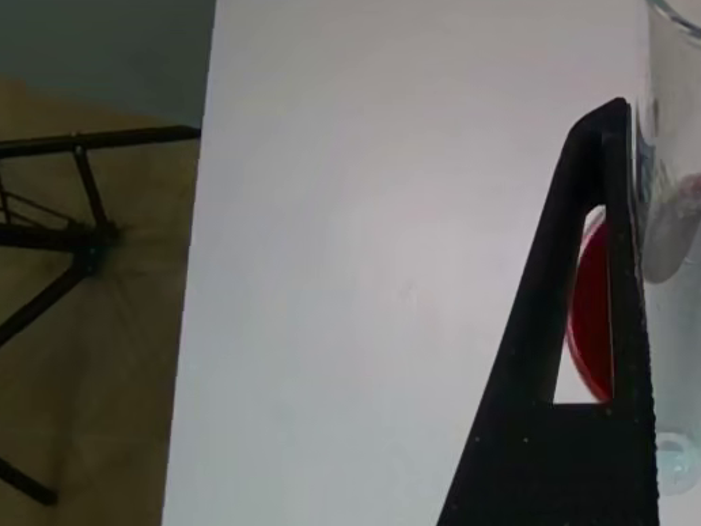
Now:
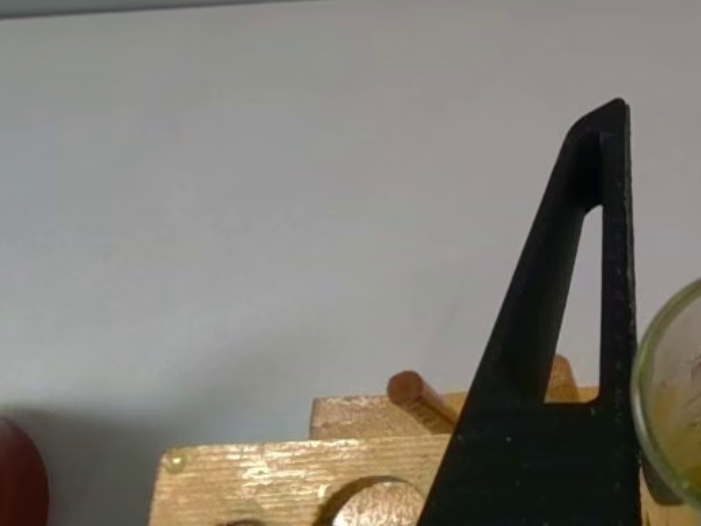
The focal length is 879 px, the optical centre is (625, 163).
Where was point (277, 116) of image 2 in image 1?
out of view
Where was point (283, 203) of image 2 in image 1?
out of view
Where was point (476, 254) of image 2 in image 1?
out of view
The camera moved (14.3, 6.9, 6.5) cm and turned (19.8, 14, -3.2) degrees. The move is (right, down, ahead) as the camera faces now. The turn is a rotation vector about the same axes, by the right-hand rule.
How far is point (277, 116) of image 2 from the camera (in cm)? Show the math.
In image 1: out of view, so can't triangulate
Depth by eye ~ 31.7 cm
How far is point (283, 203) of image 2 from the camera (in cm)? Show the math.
In image 1: out of view, so can't triangulate
Depth by eye ~ 29.8 cm
